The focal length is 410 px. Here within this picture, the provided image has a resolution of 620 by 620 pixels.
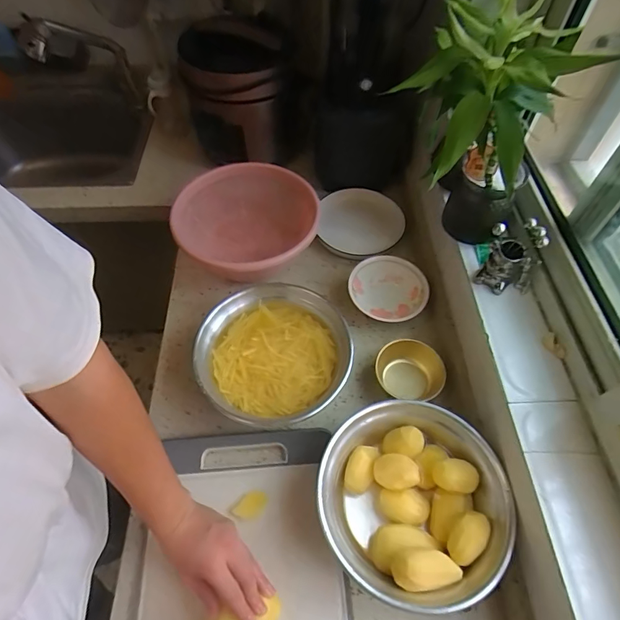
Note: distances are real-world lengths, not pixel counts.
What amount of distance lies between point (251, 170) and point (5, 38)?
0.754 m

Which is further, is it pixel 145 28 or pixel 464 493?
pixel 145 28

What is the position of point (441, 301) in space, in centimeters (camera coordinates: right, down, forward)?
(24.9, -1.6, 77.1)

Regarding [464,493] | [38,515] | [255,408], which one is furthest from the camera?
[255,408]

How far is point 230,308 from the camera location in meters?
0.660

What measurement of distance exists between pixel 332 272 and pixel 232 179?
296mm

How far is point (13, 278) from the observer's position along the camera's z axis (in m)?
0.290

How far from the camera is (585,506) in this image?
0.487m

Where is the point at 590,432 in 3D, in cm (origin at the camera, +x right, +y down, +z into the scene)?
(36.2, 15.8, 52.7)

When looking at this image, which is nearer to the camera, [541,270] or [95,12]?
[541,270]

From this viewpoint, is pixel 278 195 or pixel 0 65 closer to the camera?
pixel 278 195

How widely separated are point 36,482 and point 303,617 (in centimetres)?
39.3

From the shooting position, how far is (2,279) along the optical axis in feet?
0.910

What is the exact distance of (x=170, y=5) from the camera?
99.2 centimetres

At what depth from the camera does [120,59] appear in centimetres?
106.7

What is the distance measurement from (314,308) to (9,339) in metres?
0.493

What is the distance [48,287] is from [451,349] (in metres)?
0.610

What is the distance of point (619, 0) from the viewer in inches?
23.81

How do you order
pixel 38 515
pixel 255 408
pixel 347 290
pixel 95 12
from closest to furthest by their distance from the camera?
pixel 38 515 < pixel 255 408 < pixel 347 290 < pixel 95 12

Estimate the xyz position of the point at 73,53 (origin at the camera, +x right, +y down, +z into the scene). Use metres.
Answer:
(-0.618, -0.669, 1.064)

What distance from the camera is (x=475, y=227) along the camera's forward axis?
69.1 centimetres

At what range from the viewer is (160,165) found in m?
1.056

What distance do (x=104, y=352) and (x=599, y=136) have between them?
3.108ft
